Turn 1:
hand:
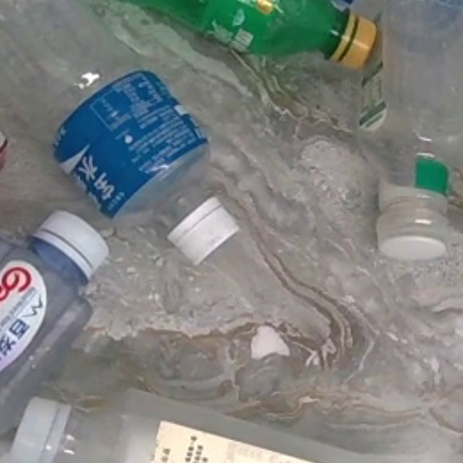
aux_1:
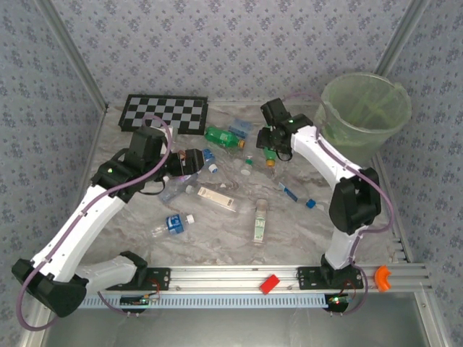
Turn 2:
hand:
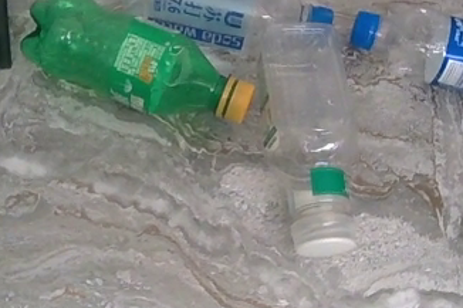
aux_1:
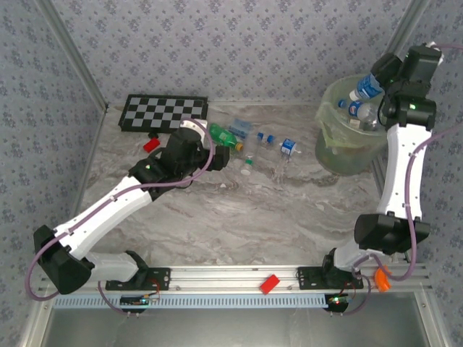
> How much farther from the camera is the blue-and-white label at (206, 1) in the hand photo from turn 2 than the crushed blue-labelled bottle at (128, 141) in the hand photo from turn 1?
9.4 centimeters.
